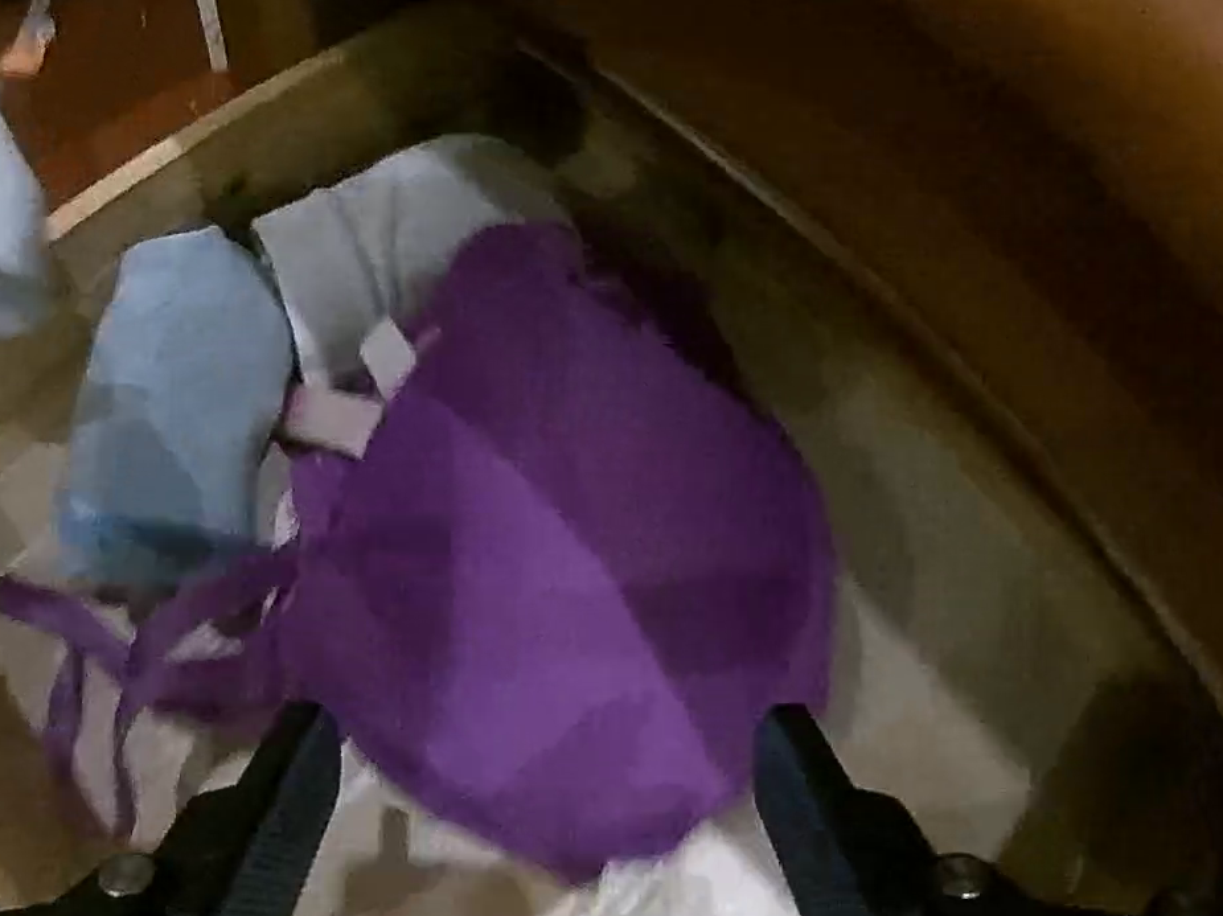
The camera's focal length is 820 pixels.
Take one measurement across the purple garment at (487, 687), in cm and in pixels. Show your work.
Actual size ≈ 13.5 cm
Opposite edges: (313, 446), (616, 864)
Apparent size = √((616 − 313)² + (864 − 446)²) = 516 px
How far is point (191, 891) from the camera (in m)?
0.074
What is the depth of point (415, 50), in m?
0.233
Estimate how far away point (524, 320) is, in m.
0.178
